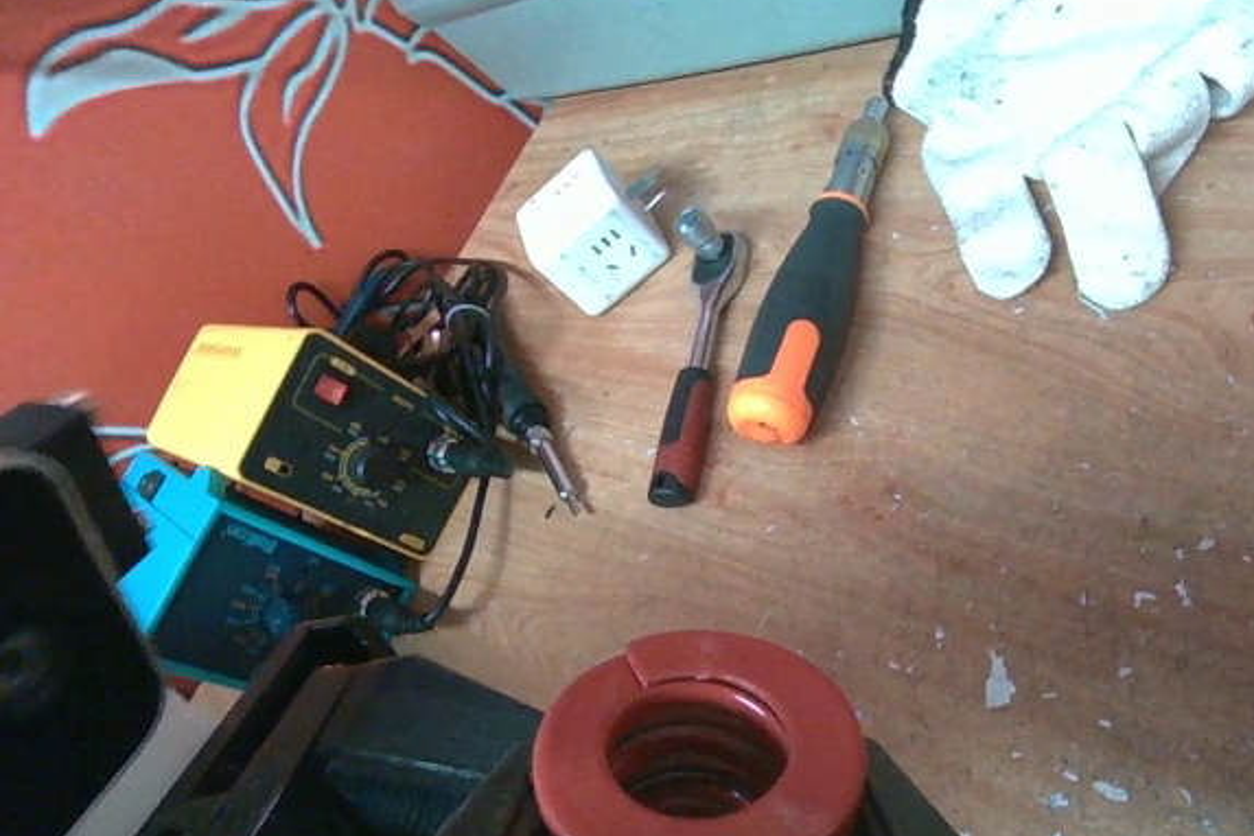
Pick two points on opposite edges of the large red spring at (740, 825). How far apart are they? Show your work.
True size ≈ 2.6 cm
Edges: (548, 825), (852, 825)
Size in the image = 852 − 548 = 304 px
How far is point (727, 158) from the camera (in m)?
0.477
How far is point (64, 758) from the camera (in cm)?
9.5
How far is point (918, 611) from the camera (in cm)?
29.1
